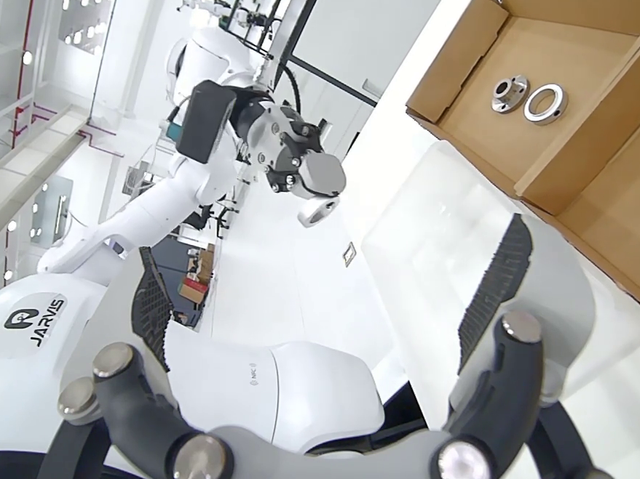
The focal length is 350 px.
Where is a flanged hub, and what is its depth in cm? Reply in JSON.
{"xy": [507, 94], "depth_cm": 47.5}
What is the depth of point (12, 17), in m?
4.435
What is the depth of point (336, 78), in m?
1.036
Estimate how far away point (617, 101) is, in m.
0.308
